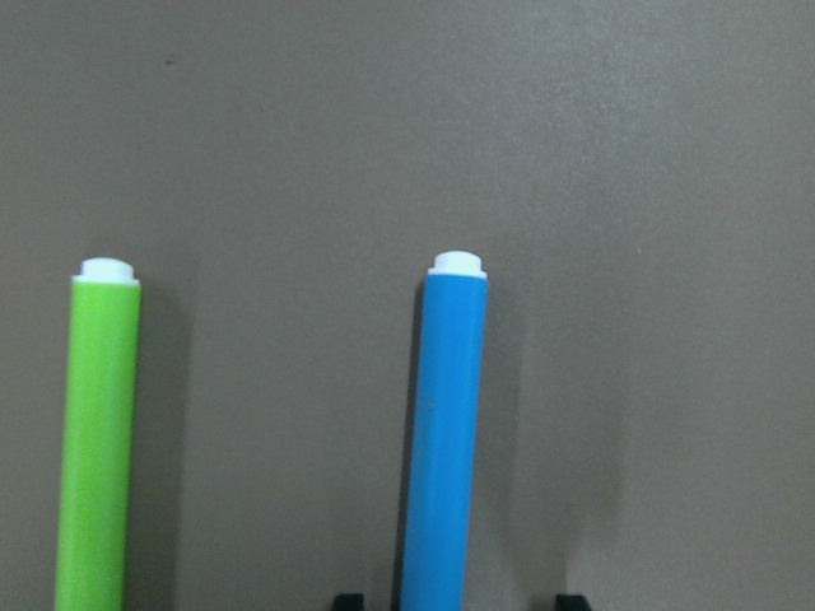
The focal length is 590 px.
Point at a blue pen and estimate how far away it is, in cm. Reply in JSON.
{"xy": [453, 306], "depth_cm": 14.4}
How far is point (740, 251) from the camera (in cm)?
15.8
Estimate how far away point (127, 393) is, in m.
0.145
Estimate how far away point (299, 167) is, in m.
0.156
